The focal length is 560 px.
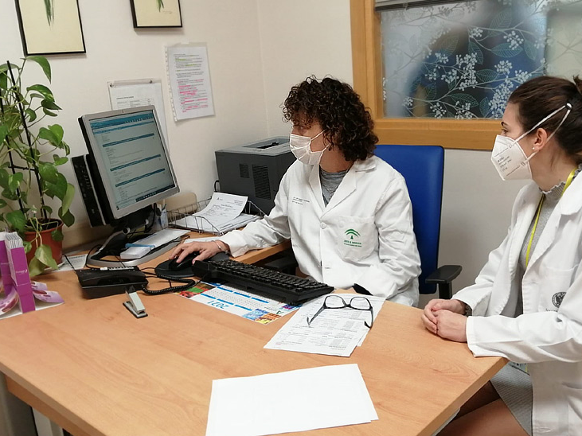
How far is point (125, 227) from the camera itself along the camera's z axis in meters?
2.15

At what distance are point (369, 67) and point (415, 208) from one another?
0.82 metres

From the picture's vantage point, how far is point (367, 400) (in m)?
1.10

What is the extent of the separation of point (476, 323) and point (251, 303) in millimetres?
632

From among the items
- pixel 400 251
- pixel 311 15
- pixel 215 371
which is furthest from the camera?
pixel 311 15

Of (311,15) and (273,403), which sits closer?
(273,403)

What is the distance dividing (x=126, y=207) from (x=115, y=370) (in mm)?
858

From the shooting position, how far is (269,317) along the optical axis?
1506 mm

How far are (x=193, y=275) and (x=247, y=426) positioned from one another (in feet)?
2.81

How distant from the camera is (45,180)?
6.23 feet

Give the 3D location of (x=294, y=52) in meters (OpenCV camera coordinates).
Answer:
(0.02, -0.82, 2.78)

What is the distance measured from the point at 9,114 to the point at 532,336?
1.70m

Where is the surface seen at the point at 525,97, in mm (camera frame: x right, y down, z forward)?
(605, -312, 1424)

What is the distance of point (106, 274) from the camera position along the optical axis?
1740 millimetres

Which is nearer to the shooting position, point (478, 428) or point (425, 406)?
point (425, 406)

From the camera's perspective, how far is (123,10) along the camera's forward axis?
2318 mm

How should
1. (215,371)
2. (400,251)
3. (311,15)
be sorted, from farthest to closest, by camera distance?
(311,15) → (400,251) → (215,371)

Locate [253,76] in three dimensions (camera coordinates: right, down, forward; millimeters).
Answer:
(-192, -731, 2905)

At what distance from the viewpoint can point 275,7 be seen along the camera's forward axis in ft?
9.20

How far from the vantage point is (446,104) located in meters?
2.36

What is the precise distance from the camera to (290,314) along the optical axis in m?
1.51

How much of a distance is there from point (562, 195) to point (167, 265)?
48.7 inches

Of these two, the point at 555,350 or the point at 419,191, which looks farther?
the point at 419,191
